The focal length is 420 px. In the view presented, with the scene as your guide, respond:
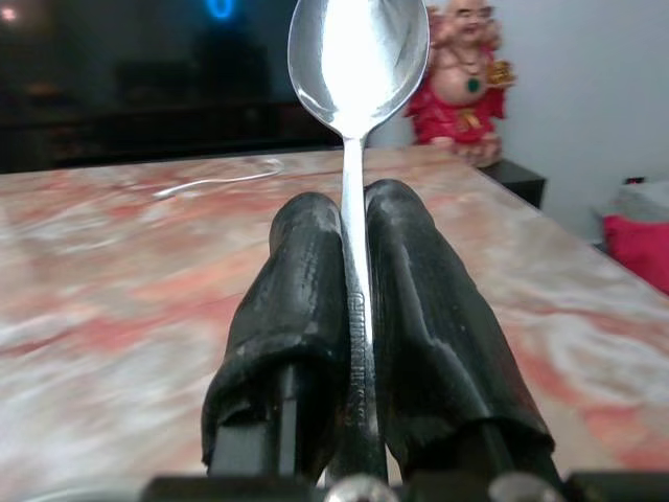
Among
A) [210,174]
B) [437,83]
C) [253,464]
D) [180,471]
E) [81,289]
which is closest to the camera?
[253,464]

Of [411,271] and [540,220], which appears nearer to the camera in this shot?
[411,271]

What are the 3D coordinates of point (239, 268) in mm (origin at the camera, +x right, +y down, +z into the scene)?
(-90, 20, 414)

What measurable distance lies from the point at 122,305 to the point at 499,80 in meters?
1.134

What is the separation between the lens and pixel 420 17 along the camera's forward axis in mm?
122

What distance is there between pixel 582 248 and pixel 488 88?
86.3 centimetres

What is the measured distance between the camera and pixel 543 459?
0.213 ft

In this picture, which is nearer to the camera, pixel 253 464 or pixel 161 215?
pixel 253 464

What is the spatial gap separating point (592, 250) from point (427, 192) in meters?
0.230

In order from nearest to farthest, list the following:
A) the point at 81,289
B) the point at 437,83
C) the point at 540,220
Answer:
the point at 81,289 < the point at 540,220 < the point at 437,83

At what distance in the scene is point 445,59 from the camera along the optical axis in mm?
1112

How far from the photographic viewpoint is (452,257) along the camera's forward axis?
73 millimetres

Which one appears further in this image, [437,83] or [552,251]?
[437,83]

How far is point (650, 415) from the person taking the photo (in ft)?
0.804

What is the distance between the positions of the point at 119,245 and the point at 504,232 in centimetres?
43.4

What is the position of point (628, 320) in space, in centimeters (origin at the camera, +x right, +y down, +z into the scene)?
(23.3, 5.7, 32.6)

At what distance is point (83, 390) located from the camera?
0.902 feet

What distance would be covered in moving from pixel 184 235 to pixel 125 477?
1.004 ft

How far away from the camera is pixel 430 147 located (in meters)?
0.857

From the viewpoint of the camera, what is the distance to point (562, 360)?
288 mm

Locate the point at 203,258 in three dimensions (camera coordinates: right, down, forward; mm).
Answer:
(-133, 11, 435)

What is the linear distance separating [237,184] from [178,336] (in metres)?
0.374

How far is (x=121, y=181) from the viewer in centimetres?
69.8
